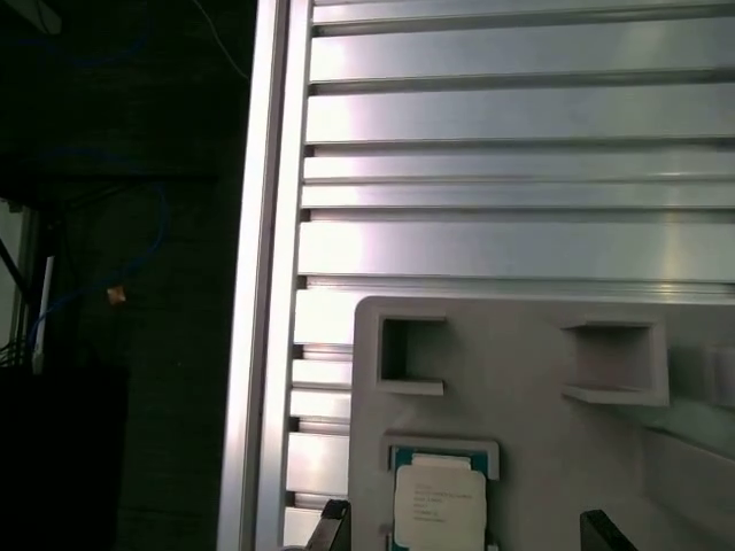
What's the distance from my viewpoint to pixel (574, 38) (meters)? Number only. 0.260
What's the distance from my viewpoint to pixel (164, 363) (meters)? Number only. 1.151
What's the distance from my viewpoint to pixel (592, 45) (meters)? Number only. 0.259
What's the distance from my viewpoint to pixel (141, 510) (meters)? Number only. 1.102
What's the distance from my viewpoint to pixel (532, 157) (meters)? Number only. 0.256
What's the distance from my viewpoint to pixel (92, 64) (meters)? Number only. 1.286
